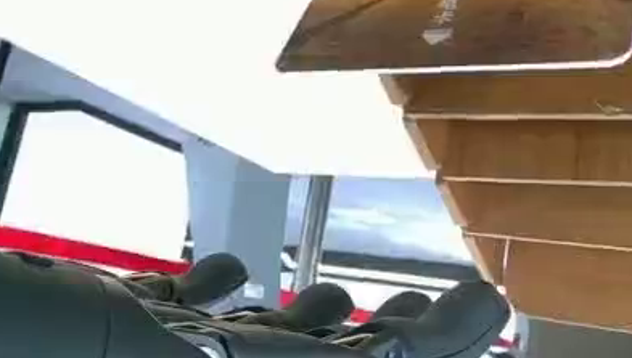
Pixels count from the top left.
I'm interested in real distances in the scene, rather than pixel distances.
1. Next, the distance between point column 404, row 23 and point column 581, row 84.
6.0 cm
2. please estimate depth for point column 404, row 23
10.5 cm
3. Let me check the distance from point column 55, row 32 to point column 517, row 4.
40.5 cm
4. Estimate the camera's range to point column 581, row 84.
14.7 cm
5. Which is farther out, point column 533, row 183 or point column 240, row 8?
point column 240, row 8
